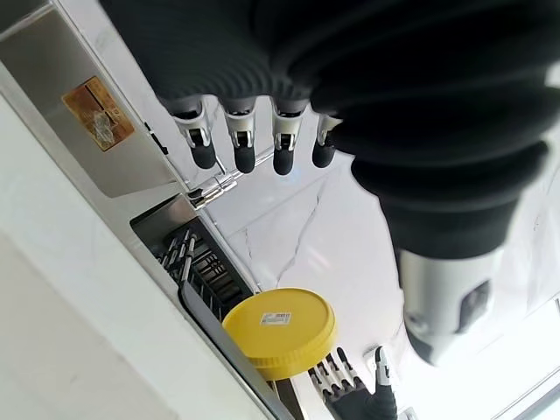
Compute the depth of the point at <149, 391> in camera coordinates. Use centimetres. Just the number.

15.7

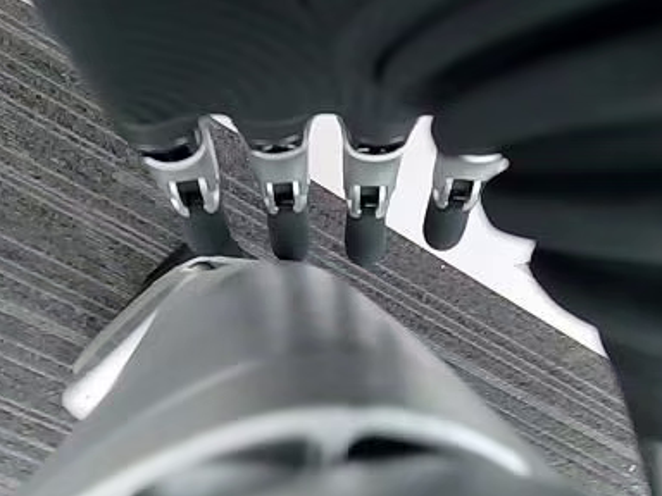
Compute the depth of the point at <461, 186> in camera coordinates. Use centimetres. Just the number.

20.6

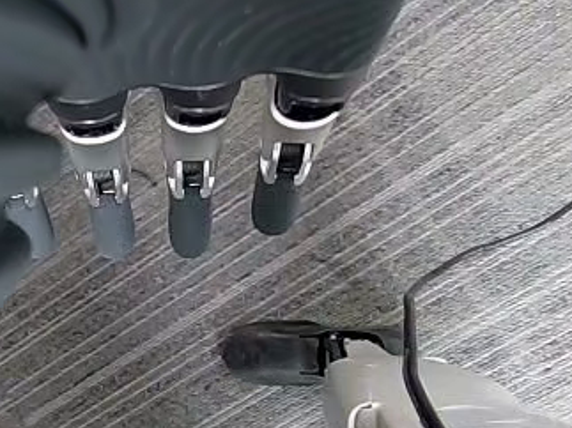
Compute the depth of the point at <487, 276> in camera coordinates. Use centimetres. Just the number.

61.8

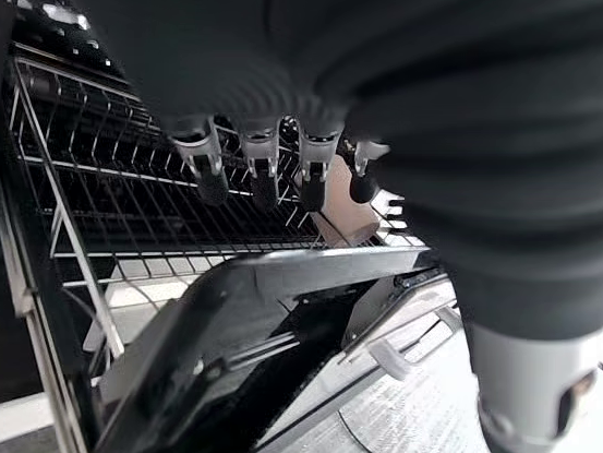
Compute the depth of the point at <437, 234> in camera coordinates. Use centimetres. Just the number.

7.8

